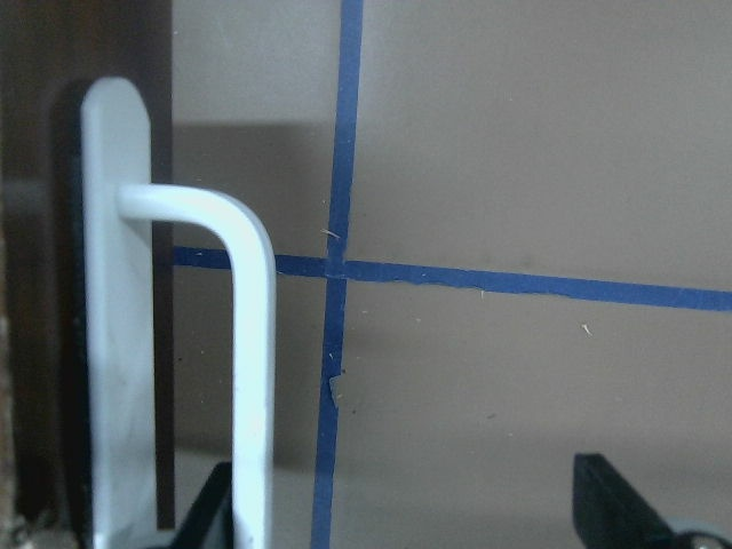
**Question:** From what the wrist cam shows, up or down to be dead-on the white handle at pixel (x=254, y=343)?
**Answer:** I'd say up.

**Question:** From the wrist camera, does the white handle at pixel (x=254, y=343) show up left or right of the gripper?
**Answer:** Confirmed: left.

